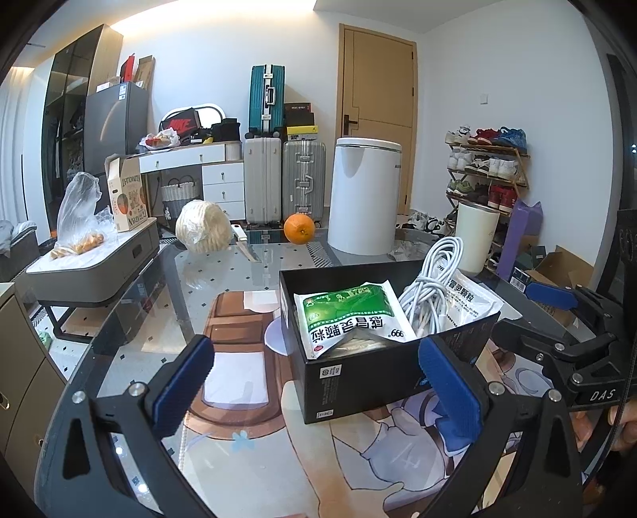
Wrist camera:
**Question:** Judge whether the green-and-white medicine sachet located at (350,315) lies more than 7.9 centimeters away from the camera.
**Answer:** yep

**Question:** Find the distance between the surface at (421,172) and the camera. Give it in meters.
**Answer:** about 2.377 meters

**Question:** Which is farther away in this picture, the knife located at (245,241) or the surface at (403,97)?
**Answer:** the surface at (403,97)

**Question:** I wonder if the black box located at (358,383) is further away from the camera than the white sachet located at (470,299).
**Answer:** nope

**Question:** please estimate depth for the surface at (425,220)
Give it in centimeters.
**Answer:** about 211.5 centimeters

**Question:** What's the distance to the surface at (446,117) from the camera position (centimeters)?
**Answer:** about 179.1 centimeters

